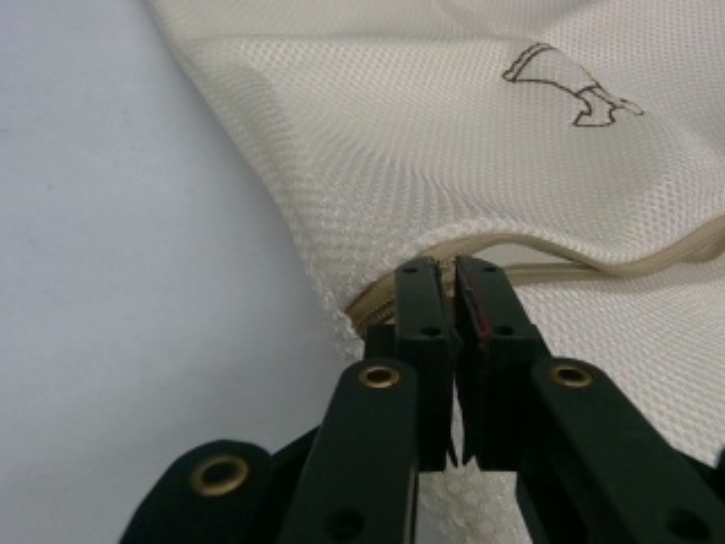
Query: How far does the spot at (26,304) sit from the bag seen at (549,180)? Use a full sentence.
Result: The 3D distance between the bag seen at (549,180) and the spot at (26,304) comes to 8.2 inches.
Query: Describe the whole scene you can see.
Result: A white mesh fabric item that looks like a laundry bag lies on a plain, pale surface, with a beige zip running across it and a brown outline printed on the fabric. Your dark gripper comes in from the bottom of the view, with its jaws close together near the left end of the zip.
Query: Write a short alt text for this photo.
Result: A dark robot gripper reaches toward the zip of a mesh fabric item on a plain surface.
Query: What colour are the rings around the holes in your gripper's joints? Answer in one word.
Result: Gold
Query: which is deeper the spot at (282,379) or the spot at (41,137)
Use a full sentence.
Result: Comparing the spot at (282,379) with the spot at (41,137), the object at greater depth is the spot at (41,137).
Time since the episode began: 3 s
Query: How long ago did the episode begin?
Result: The episode began 3 seconds ago.
